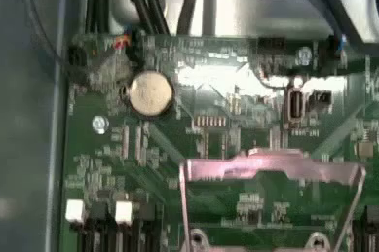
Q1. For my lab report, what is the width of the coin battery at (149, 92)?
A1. About 0.023 m.

